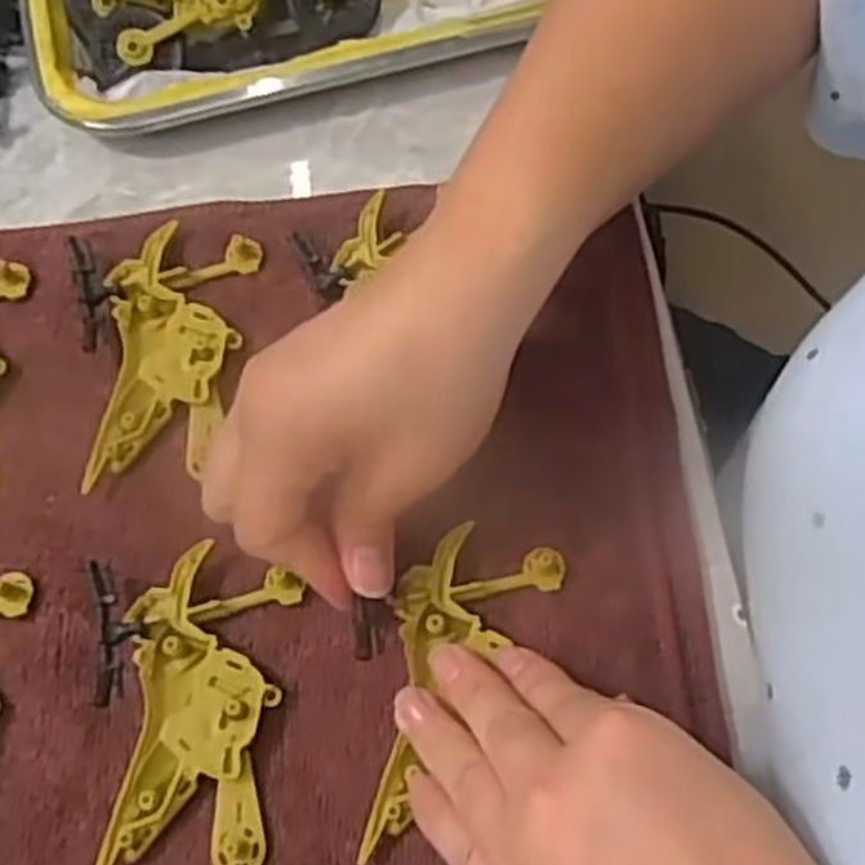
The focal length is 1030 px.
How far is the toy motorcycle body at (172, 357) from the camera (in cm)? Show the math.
Opposite edges: (157, 228), (89, 493)
Real size ≈ 10.0 cm
Size in the image = √((157 - 89)² + (493 - 228)²) = 274 px
Distance from the camera = focal length × real size / size in the image = 1030 × 10.0 / 274 = 37.6 cm
